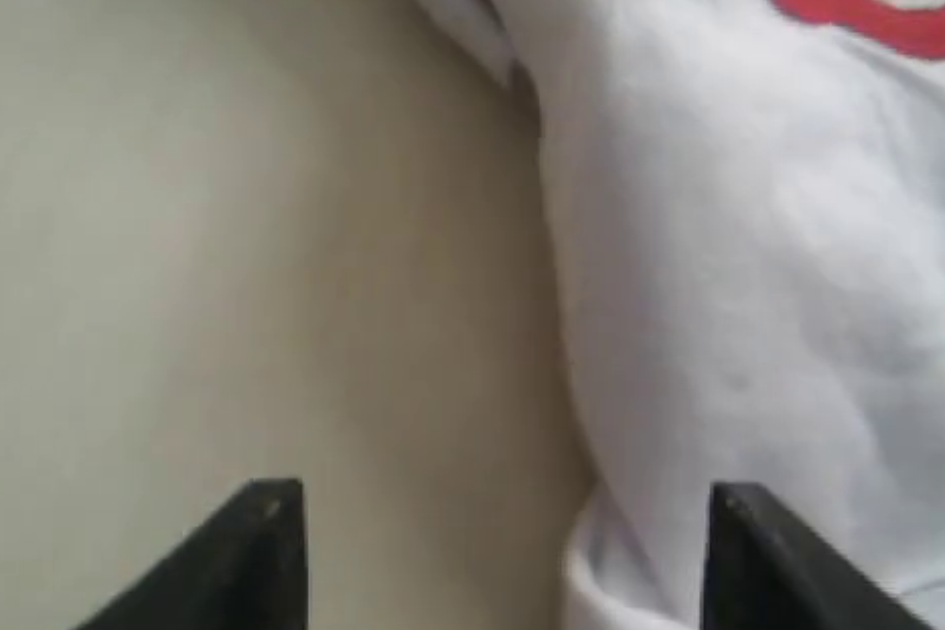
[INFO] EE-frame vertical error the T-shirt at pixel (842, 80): up: 1.6 inches
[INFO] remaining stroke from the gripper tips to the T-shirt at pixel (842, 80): 3.7 inches
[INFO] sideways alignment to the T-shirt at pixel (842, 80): right: 2.5 inches
